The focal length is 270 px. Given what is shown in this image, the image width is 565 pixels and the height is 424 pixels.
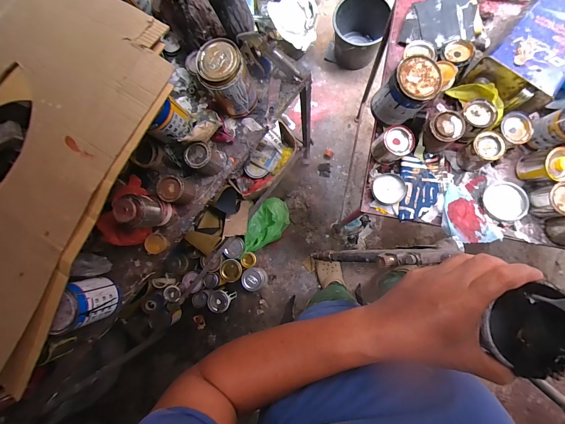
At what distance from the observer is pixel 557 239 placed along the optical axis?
0.612 meters

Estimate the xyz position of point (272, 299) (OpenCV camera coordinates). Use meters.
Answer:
(-0.048, 0.431, 1.339)

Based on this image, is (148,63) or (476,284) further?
(148,63)

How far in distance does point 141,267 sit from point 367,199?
606 mm

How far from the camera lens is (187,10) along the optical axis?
1.999 feet

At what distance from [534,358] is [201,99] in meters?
0.796

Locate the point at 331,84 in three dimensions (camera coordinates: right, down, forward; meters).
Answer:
(0.255, -0.664, 1.421)

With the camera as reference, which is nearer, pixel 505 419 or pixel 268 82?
pixel 505 419

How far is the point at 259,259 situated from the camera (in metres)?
1.343

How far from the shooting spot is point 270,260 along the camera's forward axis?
1.352 meters

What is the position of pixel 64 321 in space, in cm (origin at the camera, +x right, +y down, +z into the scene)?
(-45.4, 22.8, 56.9)

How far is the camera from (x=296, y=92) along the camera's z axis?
0.713m

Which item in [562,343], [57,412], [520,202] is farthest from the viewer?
[57,412]

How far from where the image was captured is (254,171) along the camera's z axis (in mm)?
1215

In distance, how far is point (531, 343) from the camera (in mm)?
243

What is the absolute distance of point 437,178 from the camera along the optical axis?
661mm

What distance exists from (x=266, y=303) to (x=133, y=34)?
114.9cm

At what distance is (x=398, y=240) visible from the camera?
1280 mm

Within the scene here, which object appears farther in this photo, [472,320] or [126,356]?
[126,356]

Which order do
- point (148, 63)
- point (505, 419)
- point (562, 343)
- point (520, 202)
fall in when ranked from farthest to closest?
point (520, 202) > point (148, 63) > point (505, 419) > point (562, 343)

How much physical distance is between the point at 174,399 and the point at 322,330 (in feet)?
0.601

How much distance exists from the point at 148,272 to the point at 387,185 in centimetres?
64.1

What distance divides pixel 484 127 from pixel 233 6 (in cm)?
63.4
